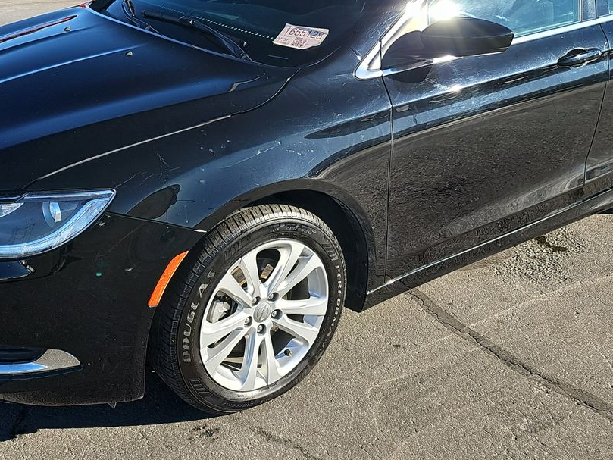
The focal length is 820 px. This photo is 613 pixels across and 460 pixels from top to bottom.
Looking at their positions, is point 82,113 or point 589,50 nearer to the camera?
point 82,113

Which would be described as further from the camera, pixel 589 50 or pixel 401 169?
pixel 589 50

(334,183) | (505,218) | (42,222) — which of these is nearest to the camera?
(42,222)

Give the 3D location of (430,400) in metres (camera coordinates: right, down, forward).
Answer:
(0.43, 0.59, 2.98)

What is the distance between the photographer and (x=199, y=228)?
2475 millimetres

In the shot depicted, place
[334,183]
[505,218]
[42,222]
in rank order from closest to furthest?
[42,222] < [334,183] < [505,218]

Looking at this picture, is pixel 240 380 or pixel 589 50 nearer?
pixel 240 380

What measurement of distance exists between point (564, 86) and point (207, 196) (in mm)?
1769

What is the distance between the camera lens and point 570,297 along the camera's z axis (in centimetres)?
371

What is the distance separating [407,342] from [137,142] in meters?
1.43

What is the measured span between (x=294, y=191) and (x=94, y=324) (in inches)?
29.7

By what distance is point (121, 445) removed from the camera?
2.71 metres

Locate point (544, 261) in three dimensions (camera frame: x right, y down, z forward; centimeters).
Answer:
(115, 14, 404)

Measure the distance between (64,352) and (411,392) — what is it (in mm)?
1243

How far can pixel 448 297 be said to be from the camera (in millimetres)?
3674

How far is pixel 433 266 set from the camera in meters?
3.26

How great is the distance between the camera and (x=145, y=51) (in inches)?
124

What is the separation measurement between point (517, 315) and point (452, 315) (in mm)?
276

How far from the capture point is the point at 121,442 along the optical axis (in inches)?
107

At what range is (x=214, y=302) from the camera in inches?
105

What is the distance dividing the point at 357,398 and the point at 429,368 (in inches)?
13.6

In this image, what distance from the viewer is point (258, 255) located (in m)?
2.74

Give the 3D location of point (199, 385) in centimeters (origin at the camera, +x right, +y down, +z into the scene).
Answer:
(-35, 50, 271)
